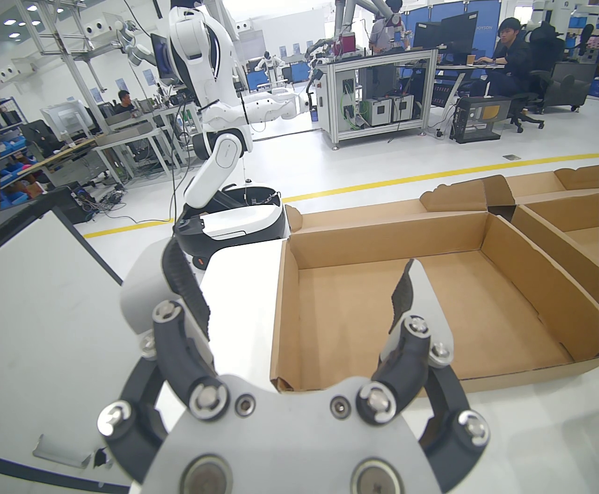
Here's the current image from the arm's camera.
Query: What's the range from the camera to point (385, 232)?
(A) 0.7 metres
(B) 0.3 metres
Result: B
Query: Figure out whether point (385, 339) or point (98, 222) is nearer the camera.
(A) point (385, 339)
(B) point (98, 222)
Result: A
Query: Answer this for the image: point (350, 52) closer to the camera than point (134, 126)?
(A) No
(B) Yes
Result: B
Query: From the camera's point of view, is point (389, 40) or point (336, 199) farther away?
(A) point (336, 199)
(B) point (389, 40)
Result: B
